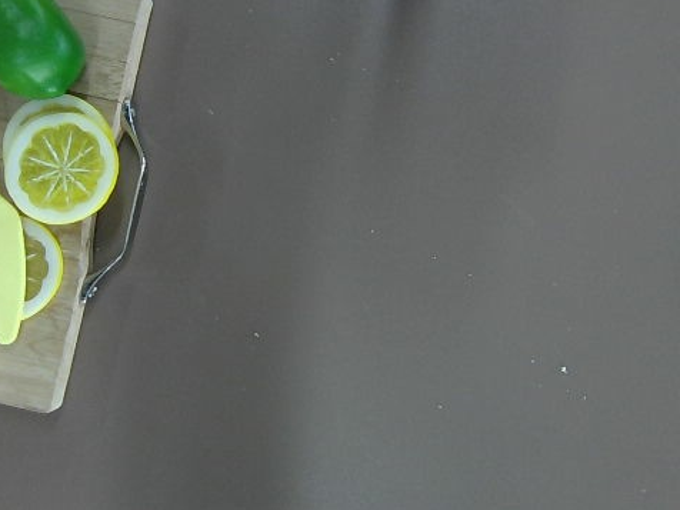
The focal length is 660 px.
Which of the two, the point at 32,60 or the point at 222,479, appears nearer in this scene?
the point at 32,60

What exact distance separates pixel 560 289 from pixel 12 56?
314 mm

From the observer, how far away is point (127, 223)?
1.243ft

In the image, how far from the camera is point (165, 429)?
0.38m

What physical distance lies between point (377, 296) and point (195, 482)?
0.479 ft

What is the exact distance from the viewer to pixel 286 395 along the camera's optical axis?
0.38 m

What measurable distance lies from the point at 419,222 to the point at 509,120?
3.11 inches

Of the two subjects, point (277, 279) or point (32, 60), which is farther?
point (277, 279)

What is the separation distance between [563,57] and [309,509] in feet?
0.97

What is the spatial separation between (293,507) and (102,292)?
163 mm

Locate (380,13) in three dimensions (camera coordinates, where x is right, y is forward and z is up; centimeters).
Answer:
(2.4, 37.7, 14.0)

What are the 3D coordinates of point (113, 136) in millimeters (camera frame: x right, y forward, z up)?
(-123, 361, 65)

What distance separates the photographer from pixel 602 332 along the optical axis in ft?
1.24

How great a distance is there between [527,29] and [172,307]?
0.855 feet

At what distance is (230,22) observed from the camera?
0.38 meters

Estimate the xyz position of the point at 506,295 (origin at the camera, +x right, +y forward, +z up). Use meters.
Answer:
(0.095, 0.377, -0.023)

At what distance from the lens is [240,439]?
14.92 inches

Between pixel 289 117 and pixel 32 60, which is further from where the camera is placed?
pixel 289 117

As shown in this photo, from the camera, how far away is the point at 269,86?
0.38m

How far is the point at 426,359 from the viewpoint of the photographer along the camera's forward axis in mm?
378

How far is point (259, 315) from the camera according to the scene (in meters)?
0.38
